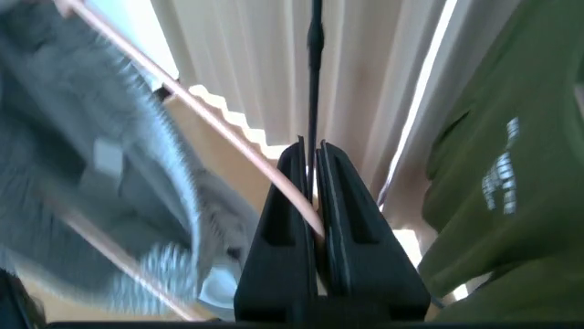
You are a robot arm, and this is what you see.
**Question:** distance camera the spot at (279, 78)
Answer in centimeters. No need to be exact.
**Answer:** 99 cm.

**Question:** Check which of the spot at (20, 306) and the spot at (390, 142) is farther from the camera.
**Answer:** The spot at (390, 142).

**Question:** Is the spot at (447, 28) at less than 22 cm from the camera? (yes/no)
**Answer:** No.

